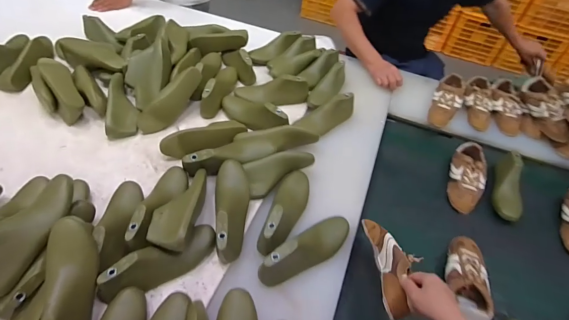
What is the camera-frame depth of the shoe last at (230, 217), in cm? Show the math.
Opposite edges: (232, 159), (232, 261)
Physical size across the view ≈ 22.0 cm
Apparent size = 261 − 159 = 102 px
Focal length ≈ 330 px
Depth = focal length × physical size ÷ apparent size = 330 × 22.0 ÷ 102 = 71.2 cm
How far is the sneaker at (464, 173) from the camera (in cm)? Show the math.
Opposite edges: (471, 141), (463, 214)
Physical size across the view ≈ 20.3 cm
Apparent size = √((471 − 463)² + (214 − 141)²) = 73 px
Depth = focal length × physical size ÷ apparent size = 330 × 20.3 ÷ 73 = 91.8 cm
